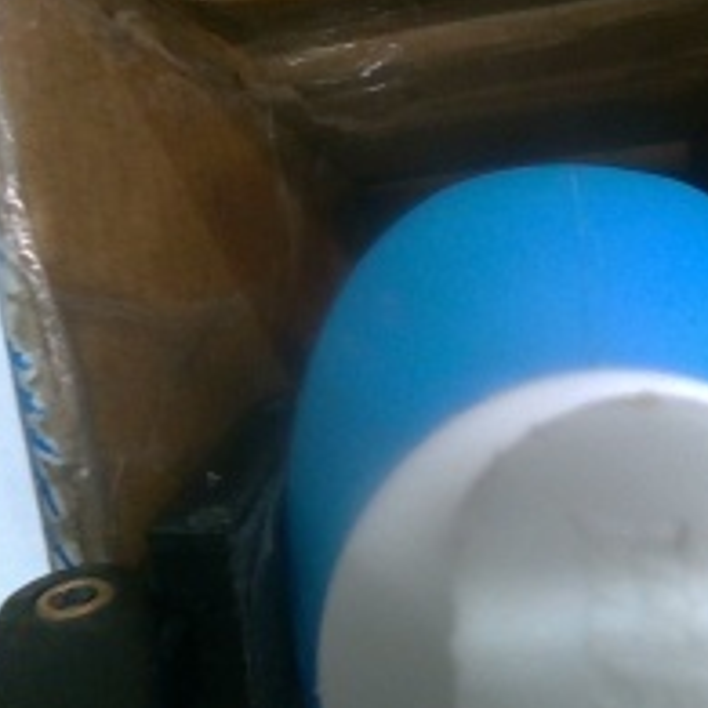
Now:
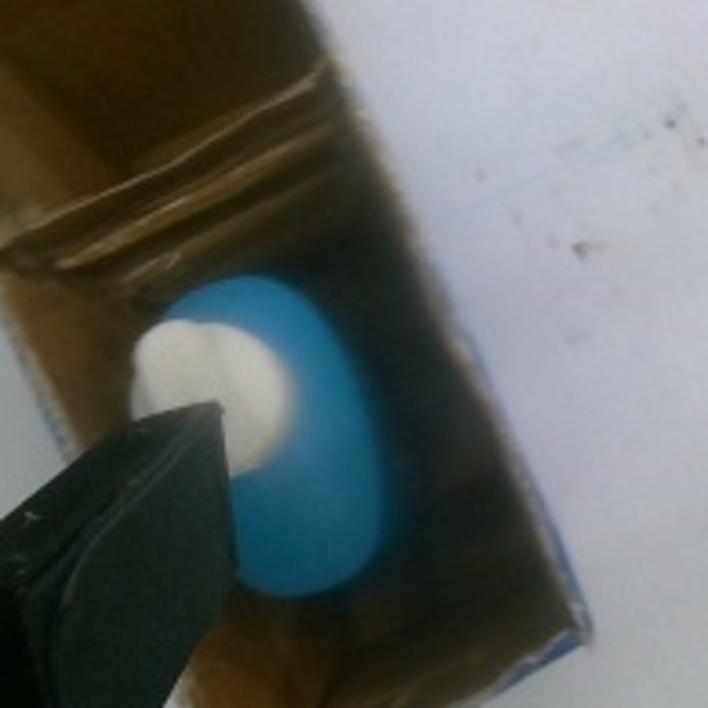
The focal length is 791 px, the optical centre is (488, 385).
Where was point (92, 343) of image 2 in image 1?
[189, 191]
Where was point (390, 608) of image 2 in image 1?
hidden
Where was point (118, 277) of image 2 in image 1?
[269, 56]
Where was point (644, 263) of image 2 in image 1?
out of view
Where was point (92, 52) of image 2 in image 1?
out of view
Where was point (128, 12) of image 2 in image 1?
out of view
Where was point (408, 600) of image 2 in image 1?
hidden
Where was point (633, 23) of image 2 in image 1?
out of view
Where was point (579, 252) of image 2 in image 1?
out of view
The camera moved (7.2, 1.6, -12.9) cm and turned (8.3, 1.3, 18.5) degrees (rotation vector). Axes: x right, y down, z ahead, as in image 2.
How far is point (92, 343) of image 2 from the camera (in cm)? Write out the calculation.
Same point in image 1: (189, 191)
Lens distortion: small
Without the rotation = (189, 191) rotated by (-8.3, -1.3, -18.5) degrees = (146, 412)
Parallax in y = 412 - 343 = 69 px
Pixels from centre = 412 - 385 = 27 px
Depth = (focal length * move down - pixels from centre * move ahead) / parallax = (791 * 1.6 - 27 * (-12.9)) / 69 = (1265.6 - (-348.3)) / 69 = 1613.9 / 69 = 23.4 cm
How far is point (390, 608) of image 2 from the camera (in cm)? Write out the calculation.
Same point in image 1: hidden, so can't triangulate
Estimated depth ≈ 34.6 cm
